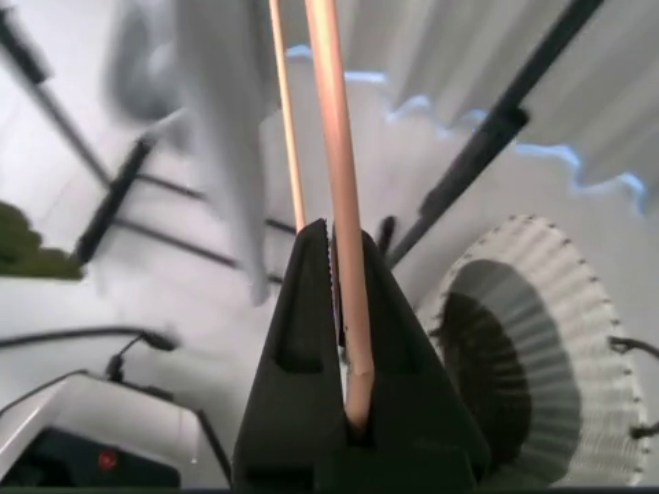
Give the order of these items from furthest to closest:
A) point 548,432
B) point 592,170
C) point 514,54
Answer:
1. point 592,170
2. point 514,54
3. point 548,432

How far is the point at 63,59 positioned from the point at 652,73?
160.1cm

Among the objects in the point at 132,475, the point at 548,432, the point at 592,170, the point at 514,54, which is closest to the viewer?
the point at 132,475

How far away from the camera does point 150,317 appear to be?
3.569 feet

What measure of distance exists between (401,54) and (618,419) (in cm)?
100.7

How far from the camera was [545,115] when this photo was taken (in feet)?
4.192

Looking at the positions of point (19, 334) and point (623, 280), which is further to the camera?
point (623, 280)

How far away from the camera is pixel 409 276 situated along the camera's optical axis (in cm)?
121.8

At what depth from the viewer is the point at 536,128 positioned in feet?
4.371

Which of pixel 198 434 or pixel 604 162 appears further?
pixel 604 162

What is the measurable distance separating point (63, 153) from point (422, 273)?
42.13 inches

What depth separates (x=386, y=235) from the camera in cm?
122.3

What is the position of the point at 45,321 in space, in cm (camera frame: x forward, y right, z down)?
(104.7, -70.9, 18.7)

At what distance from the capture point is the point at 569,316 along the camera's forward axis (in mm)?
852

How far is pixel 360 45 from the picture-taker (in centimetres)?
128.6

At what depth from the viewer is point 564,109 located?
1235 millimetres

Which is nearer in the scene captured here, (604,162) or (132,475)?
(132,475)

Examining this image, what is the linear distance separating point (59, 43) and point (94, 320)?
91.6 centimetres

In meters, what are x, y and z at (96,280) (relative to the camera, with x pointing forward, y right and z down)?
(1.100, -0.603, 0.087)

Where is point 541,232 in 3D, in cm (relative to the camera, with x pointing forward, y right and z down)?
(81.7, 37.7, -2.6)

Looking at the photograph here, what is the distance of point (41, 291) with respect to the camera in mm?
1065

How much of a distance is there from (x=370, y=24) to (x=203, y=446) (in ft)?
3.622

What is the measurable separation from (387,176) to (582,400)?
741 millimetres
